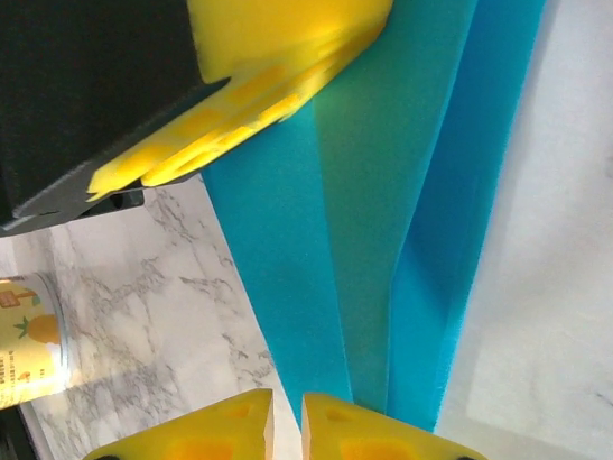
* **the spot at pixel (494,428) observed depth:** 3 inches
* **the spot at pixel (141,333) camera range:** 7 inches
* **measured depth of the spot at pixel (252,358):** 5 inches
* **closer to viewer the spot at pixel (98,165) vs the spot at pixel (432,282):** The spot at pixel (98,165)
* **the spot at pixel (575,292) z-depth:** 3 inches
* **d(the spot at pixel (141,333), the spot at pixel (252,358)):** 3 inches
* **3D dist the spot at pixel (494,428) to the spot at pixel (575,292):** 1 inch
